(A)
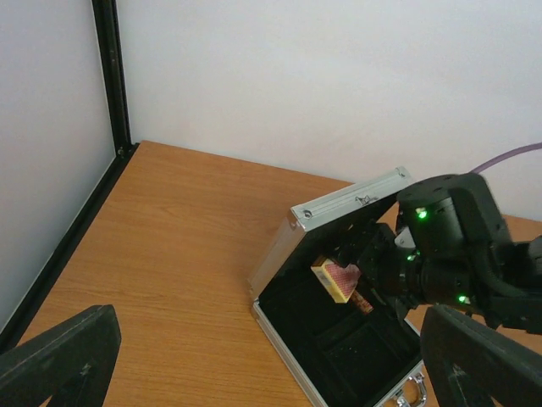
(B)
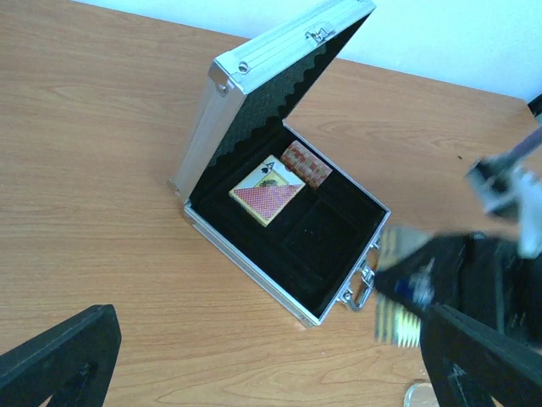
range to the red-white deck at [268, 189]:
17.2 inches.
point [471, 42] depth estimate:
26.5 inches.
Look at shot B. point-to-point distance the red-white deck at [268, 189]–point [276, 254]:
3.5 inches.
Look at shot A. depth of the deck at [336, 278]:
17.3 inches.
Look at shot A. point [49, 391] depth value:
2.6 inches.
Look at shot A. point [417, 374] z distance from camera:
19.3 inches.
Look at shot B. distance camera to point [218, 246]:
15.7 inches.
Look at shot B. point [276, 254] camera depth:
15.8 inches.
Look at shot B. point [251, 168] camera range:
17.4 inches.
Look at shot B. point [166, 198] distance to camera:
16.4 inches.
